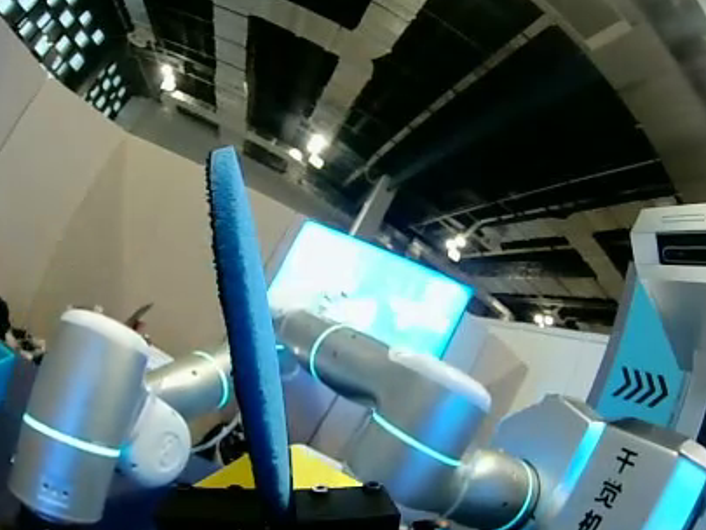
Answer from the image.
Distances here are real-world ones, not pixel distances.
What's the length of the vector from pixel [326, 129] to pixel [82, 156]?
About 5.279 metres.
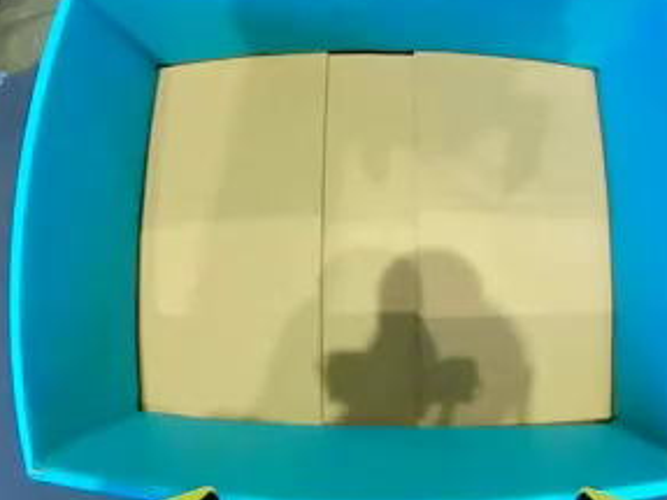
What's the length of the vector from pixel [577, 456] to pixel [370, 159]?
About 0.240 metres.
